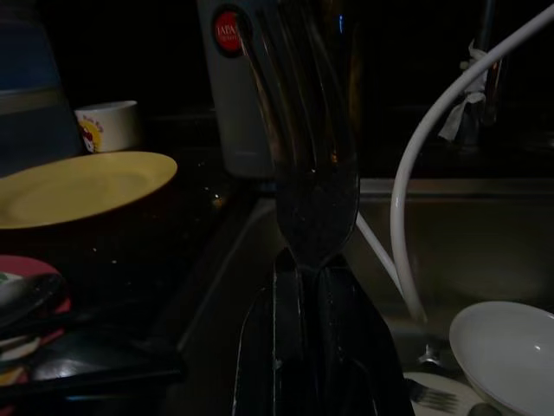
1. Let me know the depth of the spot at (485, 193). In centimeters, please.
38 centimeters
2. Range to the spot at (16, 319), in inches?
7 inches
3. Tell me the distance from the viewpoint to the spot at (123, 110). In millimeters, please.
480 millimeters
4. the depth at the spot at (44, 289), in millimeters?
205 millimeters
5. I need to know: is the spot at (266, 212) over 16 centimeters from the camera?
yes
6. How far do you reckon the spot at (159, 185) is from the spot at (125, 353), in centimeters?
23 centimeters
